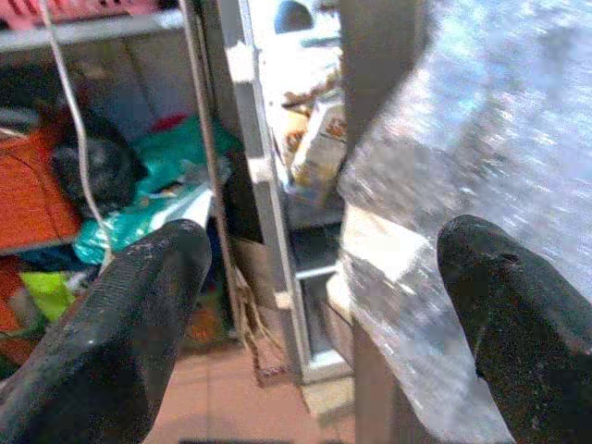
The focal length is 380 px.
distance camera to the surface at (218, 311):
91 cm.
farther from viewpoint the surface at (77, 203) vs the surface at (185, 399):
The surface at (185, 399).
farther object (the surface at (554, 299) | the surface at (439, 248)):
The surface at (439, 248).
